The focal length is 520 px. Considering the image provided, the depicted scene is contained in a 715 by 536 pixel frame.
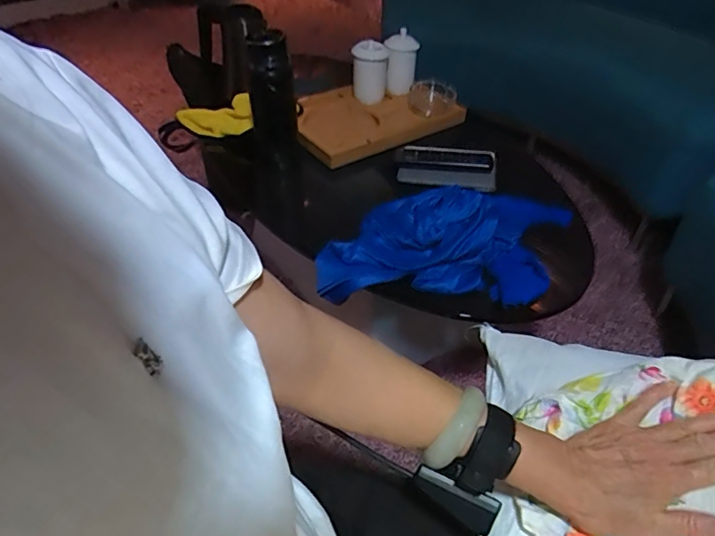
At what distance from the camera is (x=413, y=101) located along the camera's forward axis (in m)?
1.155

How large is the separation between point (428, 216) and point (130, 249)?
0.602 metres

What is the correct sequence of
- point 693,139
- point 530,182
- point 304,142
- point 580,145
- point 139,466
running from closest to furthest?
point 139,466 < point 304,142 < point 693,139 < point 580,145 < point 530,182

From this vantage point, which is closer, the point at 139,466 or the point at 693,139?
the point at 139,466

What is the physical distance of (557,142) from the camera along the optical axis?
1.577 metres

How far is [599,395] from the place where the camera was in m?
0.429

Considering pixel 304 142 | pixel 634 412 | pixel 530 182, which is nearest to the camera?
pixel 634 412

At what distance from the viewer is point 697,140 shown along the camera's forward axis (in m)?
1.202

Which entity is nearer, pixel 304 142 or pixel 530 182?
pixel 304 142

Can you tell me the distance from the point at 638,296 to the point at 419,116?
0.767m

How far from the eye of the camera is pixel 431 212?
2.543 ft

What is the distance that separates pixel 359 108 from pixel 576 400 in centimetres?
88.1

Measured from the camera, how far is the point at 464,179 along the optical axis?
3.179ft

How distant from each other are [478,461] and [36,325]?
12.21 inches

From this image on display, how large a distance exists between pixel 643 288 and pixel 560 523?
1119mm

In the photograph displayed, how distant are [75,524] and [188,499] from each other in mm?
44

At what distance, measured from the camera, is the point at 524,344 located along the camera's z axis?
0.547 meters

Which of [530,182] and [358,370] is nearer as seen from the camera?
[358,370]

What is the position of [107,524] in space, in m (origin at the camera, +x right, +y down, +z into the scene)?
(-0.074, 0.076, 0.159)

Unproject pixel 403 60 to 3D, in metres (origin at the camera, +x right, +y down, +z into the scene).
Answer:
(0.103, -0.456, 1.128)

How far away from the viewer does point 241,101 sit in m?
1.076

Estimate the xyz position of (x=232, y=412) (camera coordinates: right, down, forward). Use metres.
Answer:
(-0.053, 0.062, 0.226)

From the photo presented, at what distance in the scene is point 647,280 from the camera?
4.320 feet
